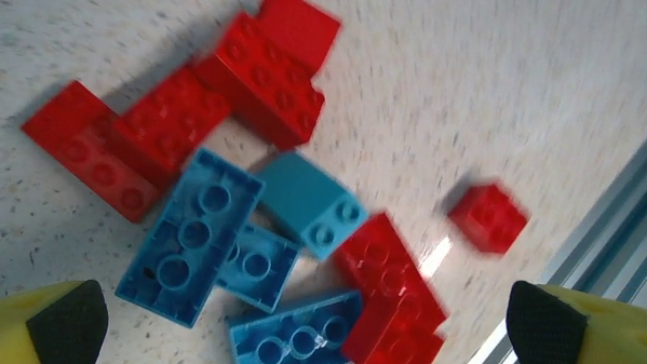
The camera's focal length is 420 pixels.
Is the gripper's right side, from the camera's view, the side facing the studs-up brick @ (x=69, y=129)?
no
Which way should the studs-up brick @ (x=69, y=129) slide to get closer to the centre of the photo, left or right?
right
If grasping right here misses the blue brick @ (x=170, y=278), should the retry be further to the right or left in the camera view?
left
